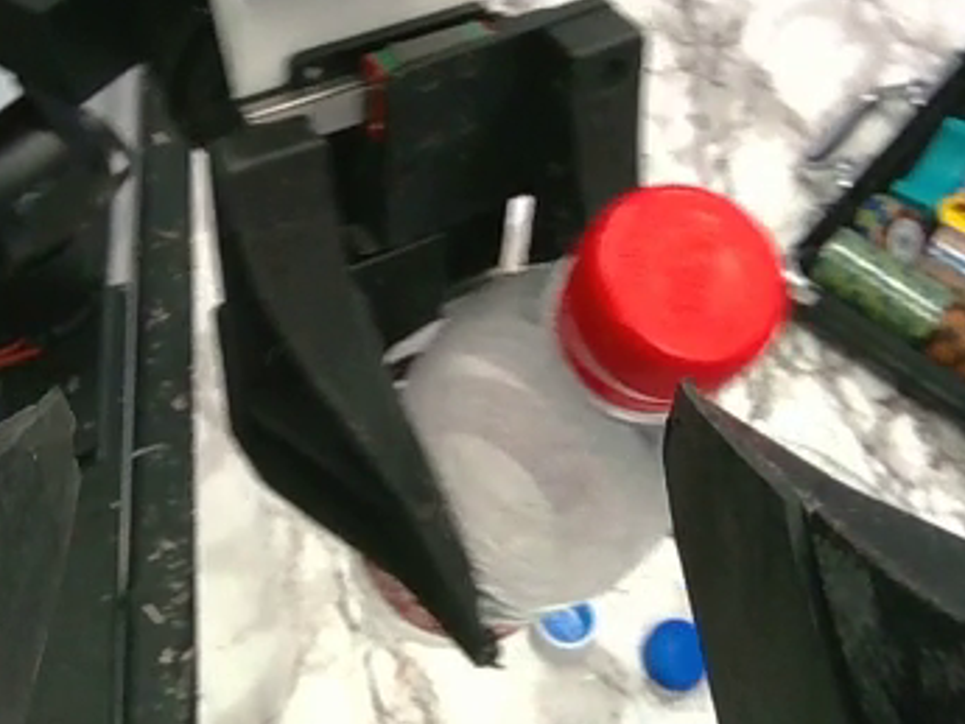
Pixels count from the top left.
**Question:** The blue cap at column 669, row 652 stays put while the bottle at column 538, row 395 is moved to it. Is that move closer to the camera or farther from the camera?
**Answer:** farther

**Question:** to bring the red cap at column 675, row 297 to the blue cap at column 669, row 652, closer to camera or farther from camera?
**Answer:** farther

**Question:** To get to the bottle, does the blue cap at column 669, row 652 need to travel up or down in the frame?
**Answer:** up

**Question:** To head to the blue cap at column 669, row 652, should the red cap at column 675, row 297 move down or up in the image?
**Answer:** down

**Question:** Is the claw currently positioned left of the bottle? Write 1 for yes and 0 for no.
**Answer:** 1

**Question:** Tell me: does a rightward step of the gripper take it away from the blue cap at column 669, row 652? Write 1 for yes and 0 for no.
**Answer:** 0

